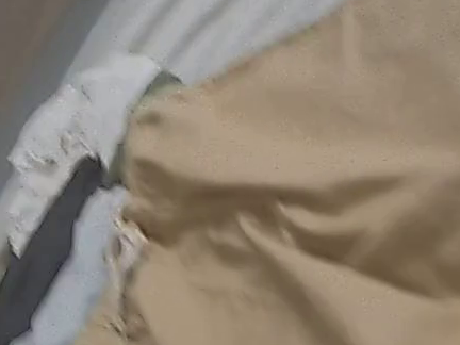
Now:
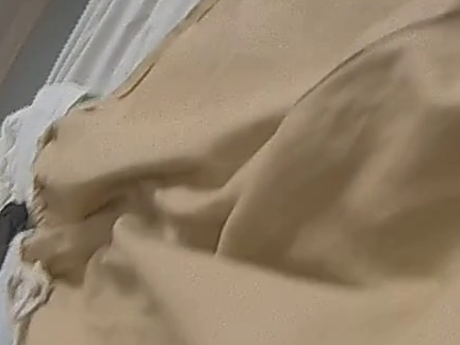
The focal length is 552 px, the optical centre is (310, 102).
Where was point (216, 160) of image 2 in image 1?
[331, 195]
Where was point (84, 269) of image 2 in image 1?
[180, 236]
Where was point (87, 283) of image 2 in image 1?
[183, 248]
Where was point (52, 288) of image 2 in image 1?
[149, 246]
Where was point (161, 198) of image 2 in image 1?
[282, 210]
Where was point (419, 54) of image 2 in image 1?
out of view
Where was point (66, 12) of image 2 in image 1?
out of view
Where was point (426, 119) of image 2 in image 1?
out of view
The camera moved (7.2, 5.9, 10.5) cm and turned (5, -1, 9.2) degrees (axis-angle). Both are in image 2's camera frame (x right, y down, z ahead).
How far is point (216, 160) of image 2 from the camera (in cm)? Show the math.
Same point in image 1: (331, 195)
Lens distortion: small
Without the rotation = (331, 195) rotated by (-5, 1, -9.2) degrees = (360, 240)
Disparity in x = 360 - 216 = 144 px
Pixels from centre = 360 - 310 = 50 px
Depth = (focal length * move right - pixels from centre * move ahead) / disparity = (552 * 7.2 - 50 * 10.5) / 144 = (3974.4 - 525) / 144 = 3449.4 / 144 = 24.0 cm
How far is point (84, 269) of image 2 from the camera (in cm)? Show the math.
Same point in image 1: (180, 236)
Lens distortion: too large to triangulate
Estimated depth ~ 34.7 cm
